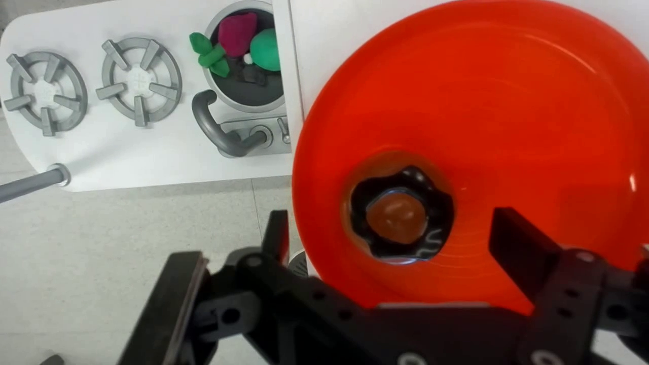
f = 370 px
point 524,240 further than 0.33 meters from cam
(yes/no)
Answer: No.
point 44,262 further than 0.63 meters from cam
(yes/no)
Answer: Yes.
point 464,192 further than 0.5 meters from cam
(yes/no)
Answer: No.
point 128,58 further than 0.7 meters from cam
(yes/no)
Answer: No.
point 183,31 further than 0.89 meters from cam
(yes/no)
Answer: No.
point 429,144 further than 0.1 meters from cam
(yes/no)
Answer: Yes.
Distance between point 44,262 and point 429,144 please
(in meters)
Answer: 1.486 meters.
